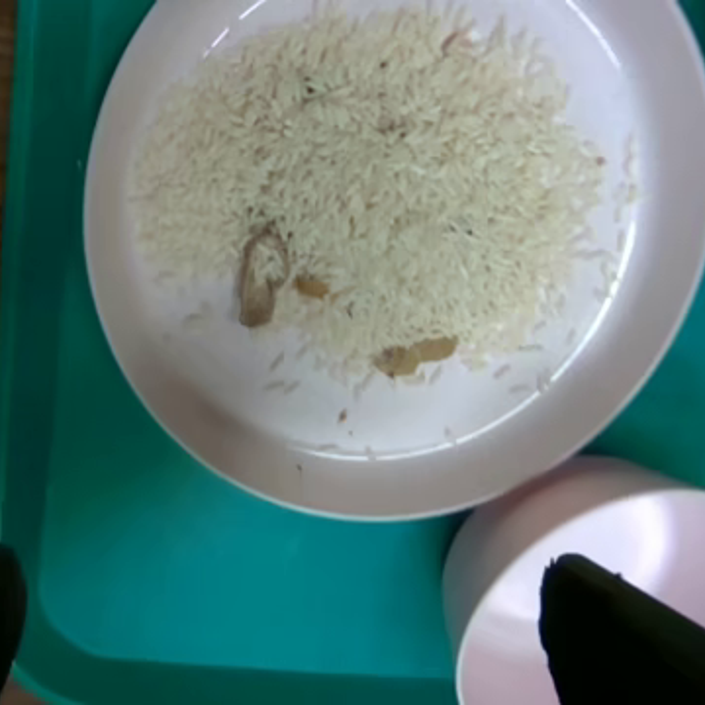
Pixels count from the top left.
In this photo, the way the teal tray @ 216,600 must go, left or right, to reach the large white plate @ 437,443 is right.
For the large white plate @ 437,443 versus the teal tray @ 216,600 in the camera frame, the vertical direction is up.
